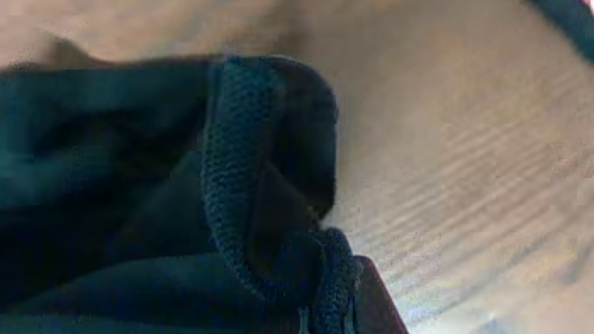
Does reaching the black garment at (63, 253) mean moving the hand left or right?
left
Along the approach direction, how far is the black garment at (63, 253) past the fingertips?
15.1 cm
